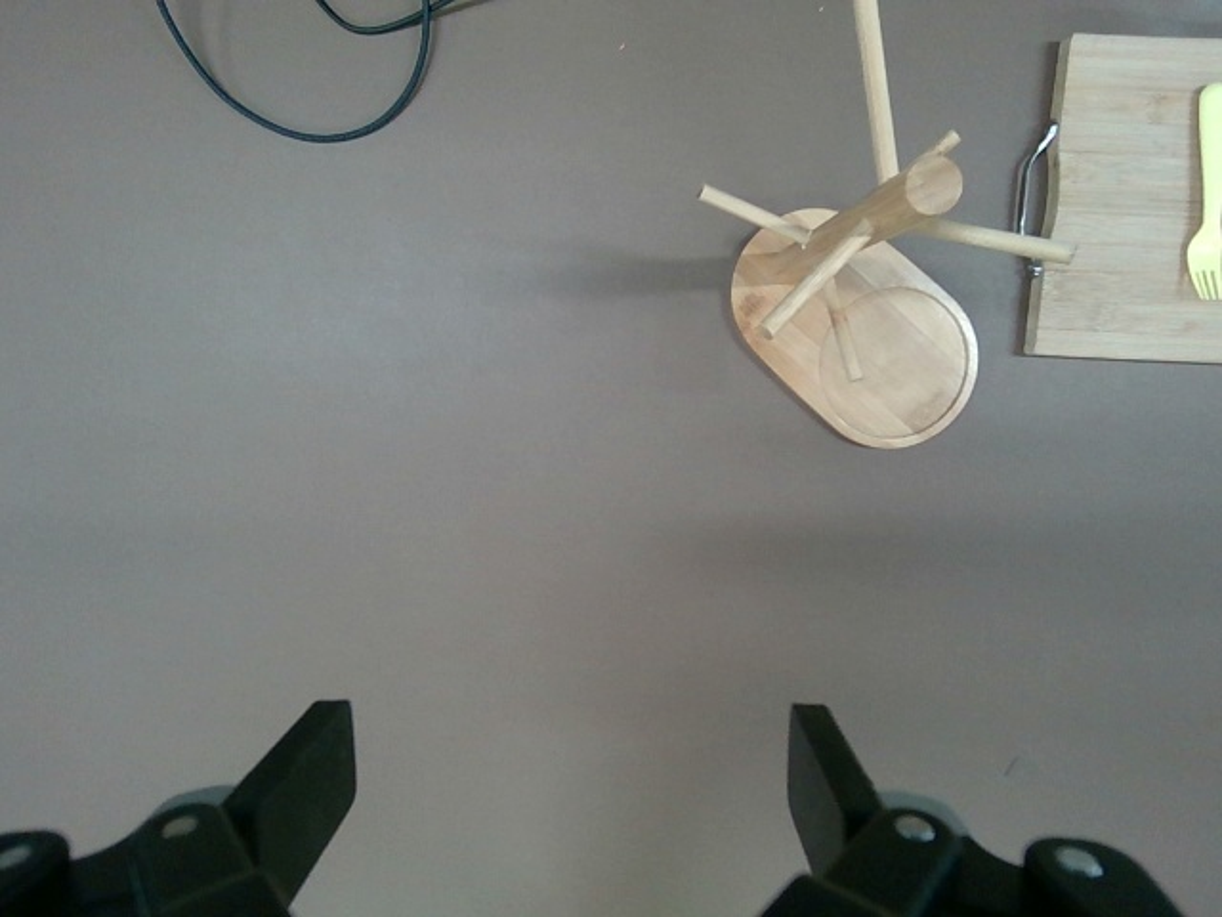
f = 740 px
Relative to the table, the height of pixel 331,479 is 0.00m.
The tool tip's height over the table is 0.45m.
